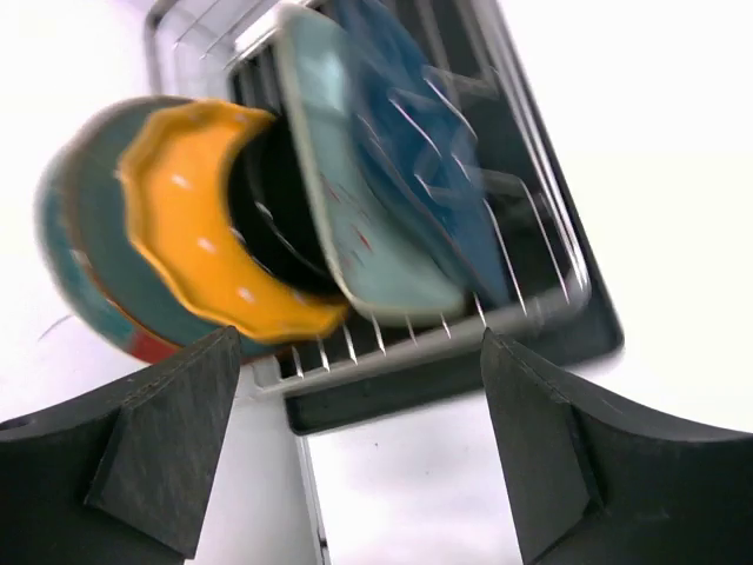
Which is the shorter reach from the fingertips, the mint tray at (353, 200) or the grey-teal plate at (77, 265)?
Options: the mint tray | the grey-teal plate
the mint tray
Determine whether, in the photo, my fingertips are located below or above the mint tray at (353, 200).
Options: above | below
below
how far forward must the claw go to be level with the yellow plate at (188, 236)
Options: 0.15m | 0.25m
0.15m
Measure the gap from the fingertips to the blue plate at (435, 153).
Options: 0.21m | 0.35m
0.21m
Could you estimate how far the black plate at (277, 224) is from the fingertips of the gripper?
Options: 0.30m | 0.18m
0.18m
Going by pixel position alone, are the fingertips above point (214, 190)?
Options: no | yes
no
